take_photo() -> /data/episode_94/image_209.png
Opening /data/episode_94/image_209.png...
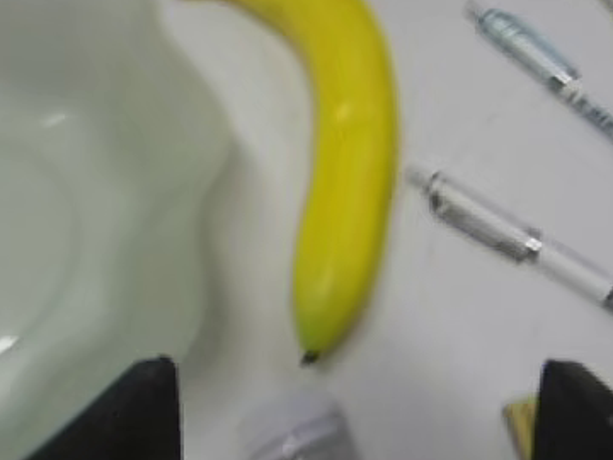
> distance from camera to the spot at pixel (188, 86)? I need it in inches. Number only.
11.9
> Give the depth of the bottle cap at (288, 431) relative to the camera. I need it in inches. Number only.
10.6
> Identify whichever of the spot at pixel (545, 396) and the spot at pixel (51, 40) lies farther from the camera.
spot at pixel (51, 40)
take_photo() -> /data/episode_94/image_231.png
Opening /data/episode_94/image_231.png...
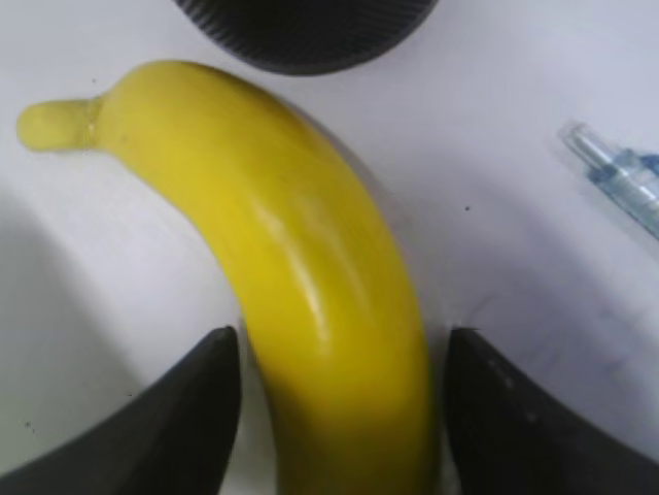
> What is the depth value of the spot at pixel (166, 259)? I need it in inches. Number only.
5.3
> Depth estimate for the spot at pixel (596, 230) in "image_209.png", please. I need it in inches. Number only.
13.2
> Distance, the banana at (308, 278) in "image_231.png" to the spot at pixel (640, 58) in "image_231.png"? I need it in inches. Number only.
3.9
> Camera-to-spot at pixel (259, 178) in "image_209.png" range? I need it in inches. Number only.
13.6
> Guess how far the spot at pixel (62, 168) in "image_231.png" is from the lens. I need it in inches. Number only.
5.4
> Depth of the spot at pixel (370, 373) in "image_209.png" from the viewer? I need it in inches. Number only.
12.4
